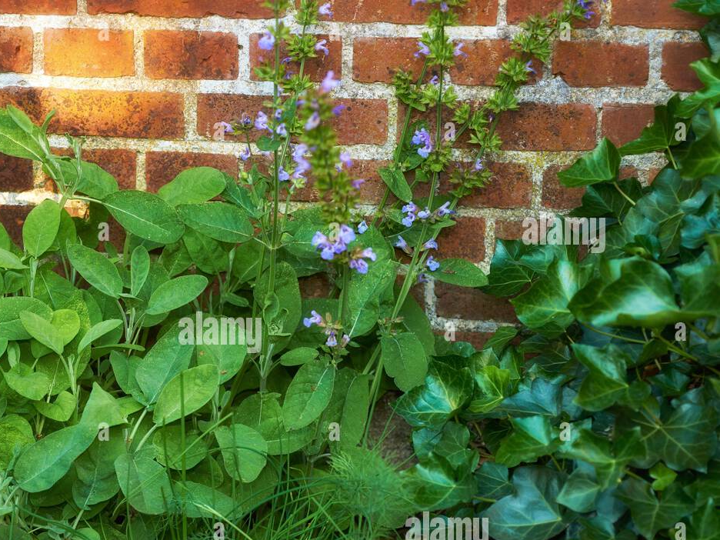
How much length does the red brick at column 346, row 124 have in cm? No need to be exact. 22 centimeters
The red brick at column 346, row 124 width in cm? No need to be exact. 10 centimeters
